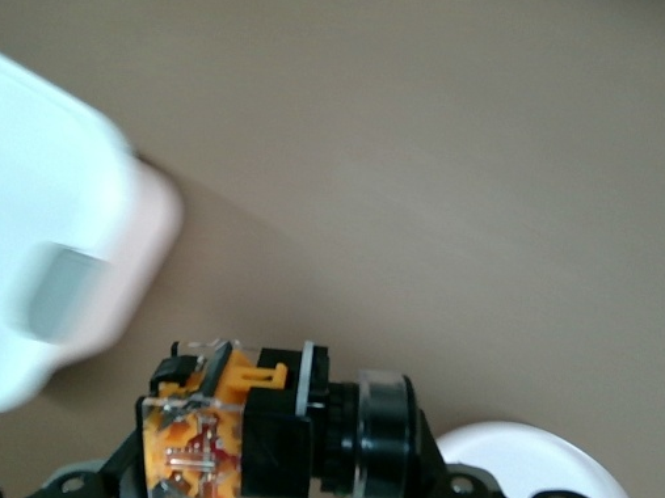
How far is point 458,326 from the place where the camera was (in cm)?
44.6

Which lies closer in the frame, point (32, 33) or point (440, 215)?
point (440, 215)

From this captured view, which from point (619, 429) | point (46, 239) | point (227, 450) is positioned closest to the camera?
point (227, 450)

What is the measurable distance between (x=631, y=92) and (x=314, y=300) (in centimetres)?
33.0

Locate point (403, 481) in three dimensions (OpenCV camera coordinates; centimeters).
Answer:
(1.6, 5.3, 11.7)

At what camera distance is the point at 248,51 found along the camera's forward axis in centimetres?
48.9

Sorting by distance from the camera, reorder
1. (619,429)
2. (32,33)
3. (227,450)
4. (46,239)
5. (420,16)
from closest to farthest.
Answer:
1. (227,450)
2. (46,239)
3. (619,429)
4. (420,16)
5. (32,33)

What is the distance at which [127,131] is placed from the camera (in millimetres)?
502

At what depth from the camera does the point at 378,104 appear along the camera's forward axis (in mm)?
468

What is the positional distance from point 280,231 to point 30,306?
21.3 centimetres

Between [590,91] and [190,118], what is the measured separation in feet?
1.205

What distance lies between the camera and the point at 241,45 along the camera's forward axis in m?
0.491

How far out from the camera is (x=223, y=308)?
0.479 meters

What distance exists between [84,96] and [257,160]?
199mm

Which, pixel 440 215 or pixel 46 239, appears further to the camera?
pixel 440 215

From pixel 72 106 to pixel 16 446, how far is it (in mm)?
363

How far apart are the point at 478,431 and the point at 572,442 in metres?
0.079

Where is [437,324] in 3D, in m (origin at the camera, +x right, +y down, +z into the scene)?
(0.092, 0.066, 0.448)

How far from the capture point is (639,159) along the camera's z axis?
432 mm

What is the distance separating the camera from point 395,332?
453 millimetres

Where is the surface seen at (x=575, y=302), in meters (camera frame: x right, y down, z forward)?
(0.206, 0.045, 0.432)

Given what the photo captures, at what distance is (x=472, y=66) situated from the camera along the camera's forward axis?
457 millimetres
